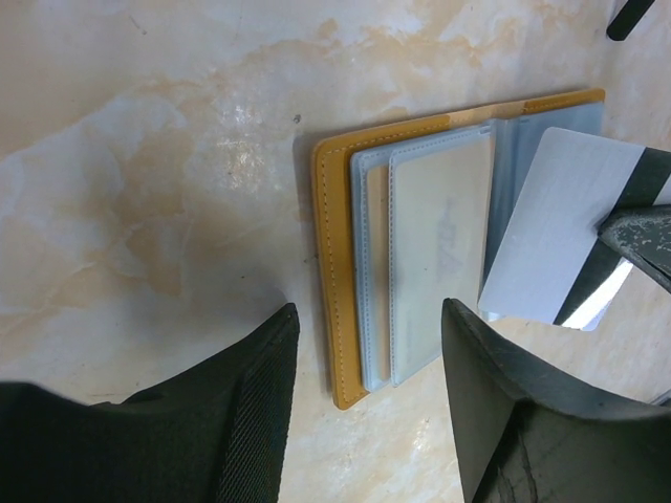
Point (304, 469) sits 18.5 centimetres from the camera.
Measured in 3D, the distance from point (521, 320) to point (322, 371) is 13.3 centimetres.
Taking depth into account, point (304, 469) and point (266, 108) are 14.1 centimetres apart.
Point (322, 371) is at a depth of 17.2 centimetres.
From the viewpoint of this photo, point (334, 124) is 14.0 centimetres away.
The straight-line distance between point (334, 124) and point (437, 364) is 12.9 centimetres.
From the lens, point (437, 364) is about 21.4 centimetres away.
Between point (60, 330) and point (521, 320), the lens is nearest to point (60, 330).
